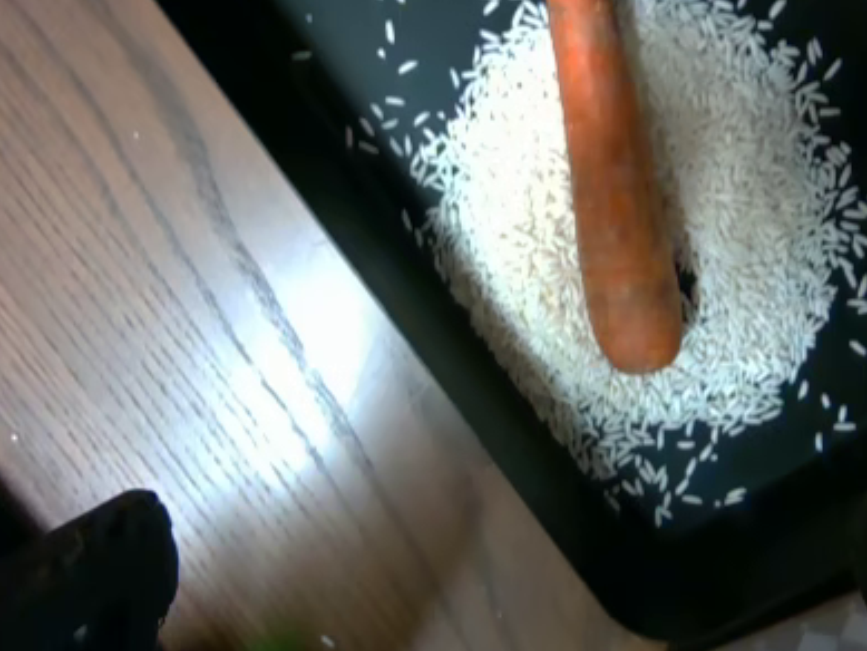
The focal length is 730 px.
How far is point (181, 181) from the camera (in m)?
0.246
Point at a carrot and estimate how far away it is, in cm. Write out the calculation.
Position in the image: (622, 244)
Opposite edges: (570, 152), (644, 139)
Size in the image = √((644 - 570)² + (152 - 139)²) = 75 px
Real size ≈ 2.2 cm
Depth = focal length × real size / size in the image = 730 × 2.2 / 75 = 21.4 cm
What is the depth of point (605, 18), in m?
0.206
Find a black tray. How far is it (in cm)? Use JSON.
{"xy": [707, 578], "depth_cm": 23.8}
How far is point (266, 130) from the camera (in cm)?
20.8
